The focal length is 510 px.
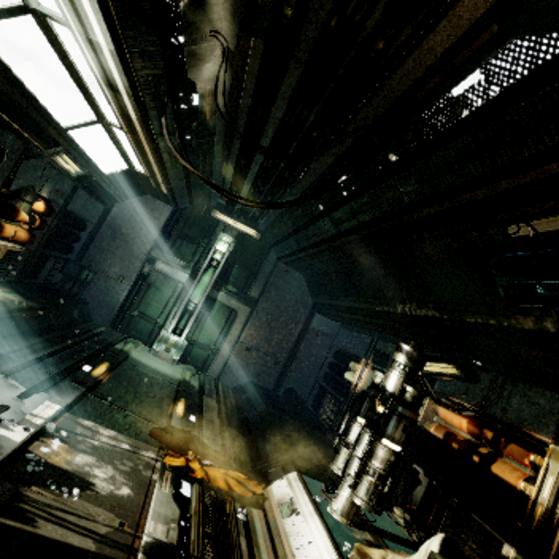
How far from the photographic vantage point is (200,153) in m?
9.66

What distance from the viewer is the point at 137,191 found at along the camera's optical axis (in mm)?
14711

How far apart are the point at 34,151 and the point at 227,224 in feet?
22.4

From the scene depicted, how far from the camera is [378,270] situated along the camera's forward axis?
921cm

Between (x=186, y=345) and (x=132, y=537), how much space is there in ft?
35.5

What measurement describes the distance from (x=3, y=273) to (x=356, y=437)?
7.94 m

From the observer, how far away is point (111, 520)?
16.9ft

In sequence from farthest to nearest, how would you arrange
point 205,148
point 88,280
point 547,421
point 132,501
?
point 88,280 > point 205,148 > point 547,421 > point 132,501

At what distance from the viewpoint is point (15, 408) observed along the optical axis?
6443mm

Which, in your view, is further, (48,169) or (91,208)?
(91,208)

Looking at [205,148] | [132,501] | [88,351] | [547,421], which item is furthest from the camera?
[88,351]

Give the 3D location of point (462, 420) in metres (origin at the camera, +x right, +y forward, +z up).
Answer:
(2.81, 7.98, -2.11)

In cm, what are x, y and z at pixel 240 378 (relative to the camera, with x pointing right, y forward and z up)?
(-117, 1595, -293)

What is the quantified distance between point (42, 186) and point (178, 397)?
5.12 metres

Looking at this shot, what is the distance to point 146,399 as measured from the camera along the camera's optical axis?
32.5 feet

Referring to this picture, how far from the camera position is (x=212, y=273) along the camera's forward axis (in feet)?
50.6

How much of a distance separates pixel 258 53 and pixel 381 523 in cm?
670

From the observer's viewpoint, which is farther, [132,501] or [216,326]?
[216,326]

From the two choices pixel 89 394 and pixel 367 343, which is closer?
pixel 89 394

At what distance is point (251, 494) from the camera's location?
7427 millimetres

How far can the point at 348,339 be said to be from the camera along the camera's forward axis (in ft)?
49.1

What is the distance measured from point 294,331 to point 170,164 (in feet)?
25.1

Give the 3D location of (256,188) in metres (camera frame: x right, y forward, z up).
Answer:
(-0.52, 11.17, 2.07)
